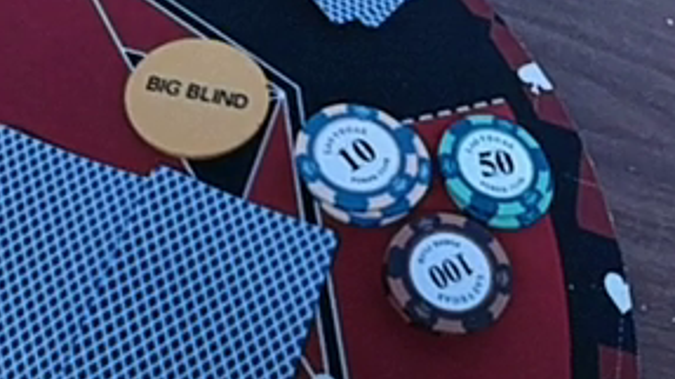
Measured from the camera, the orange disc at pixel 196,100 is 10 inches away.
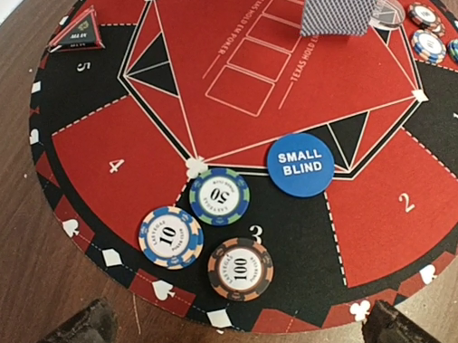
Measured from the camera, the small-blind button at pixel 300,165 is 8 inches away.
